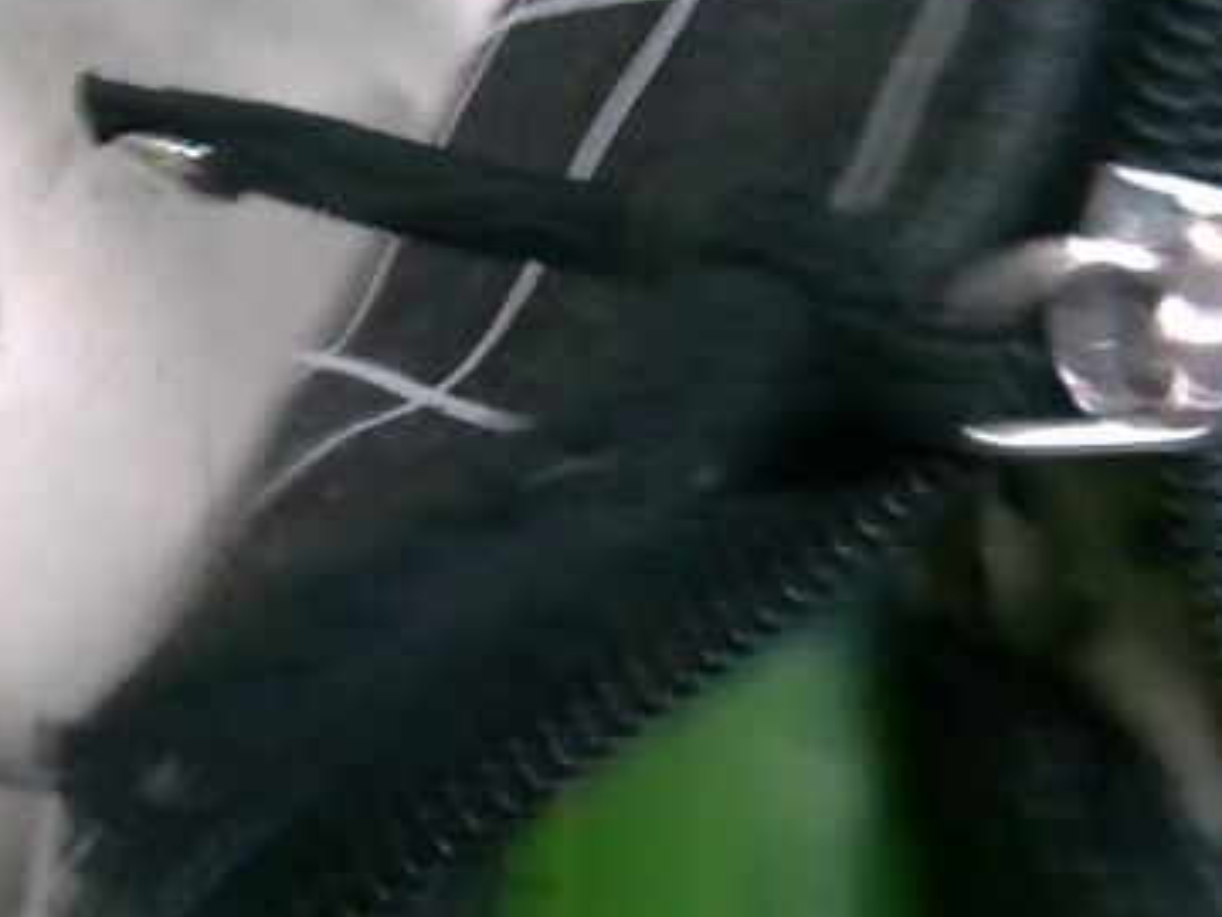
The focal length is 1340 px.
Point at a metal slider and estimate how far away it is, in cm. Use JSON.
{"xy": [1155, 300], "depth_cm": 5.8}
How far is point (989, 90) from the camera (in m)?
0.06
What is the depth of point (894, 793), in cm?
8.0
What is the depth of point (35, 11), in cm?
16.8
